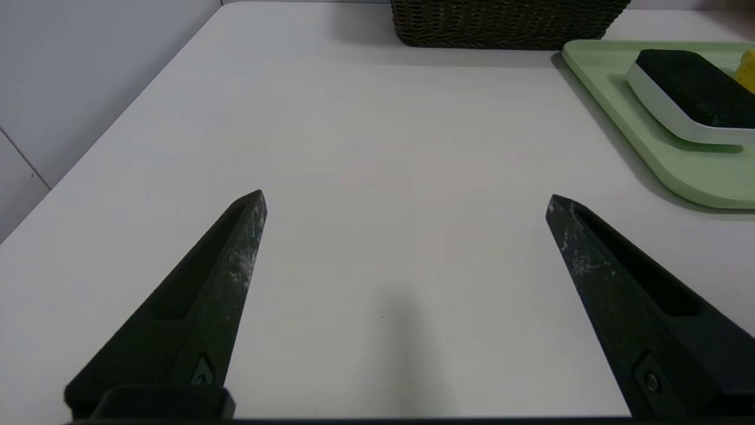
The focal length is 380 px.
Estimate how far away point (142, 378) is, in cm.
6.2
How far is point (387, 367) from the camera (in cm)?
17.4
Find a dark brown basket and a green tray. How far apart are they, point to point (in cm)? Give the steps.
Dark brown basket: pixel (473, 24), depth ~ 40.9 cm
Green tray: pixel (706, 172), depth ~ 27.5 cm
Offset across the image ~ 22.2 cm
Depth offset = 40.9 - 27.5 = 13.4 cm
Straight-line distance = sqrt(offset across the image**2 + depth offset**2) = sqrt(22.2**2 + 13.4**2) = 25.9 cm
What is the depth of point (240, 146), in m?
0.294
